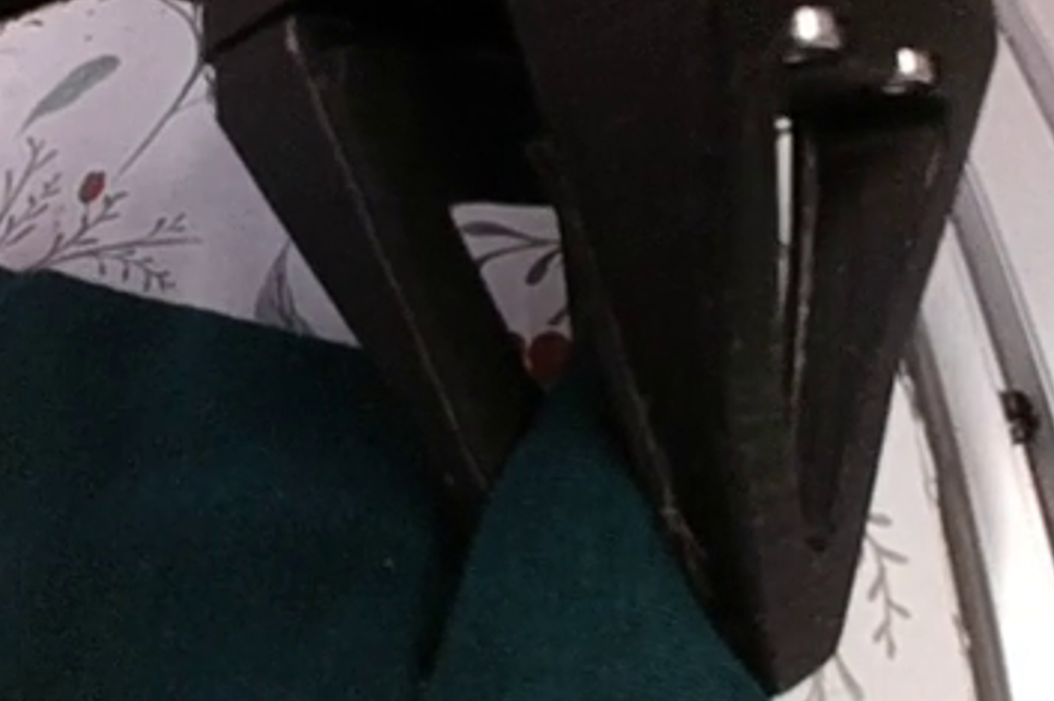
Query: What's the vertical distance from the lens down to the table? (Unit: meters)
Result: 0.121
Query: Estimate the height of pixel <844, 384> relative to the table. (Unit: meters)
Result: 0.035
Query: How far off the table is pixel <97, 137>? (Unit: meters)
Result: 0.000
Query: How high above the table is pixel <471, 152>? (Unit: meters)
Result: 0.046
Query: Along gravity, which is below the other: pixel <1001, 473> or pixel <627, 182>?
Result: pixel <1001, 473>
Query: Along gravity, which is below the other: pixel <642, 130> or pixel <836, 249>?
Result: pixel <836, 249>
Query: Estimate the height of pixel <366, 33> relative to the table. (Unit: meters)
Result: 0.060
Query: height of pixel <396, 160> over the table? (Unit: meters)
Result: 0.052
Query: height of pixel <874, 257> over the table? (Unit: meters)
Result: 0.041
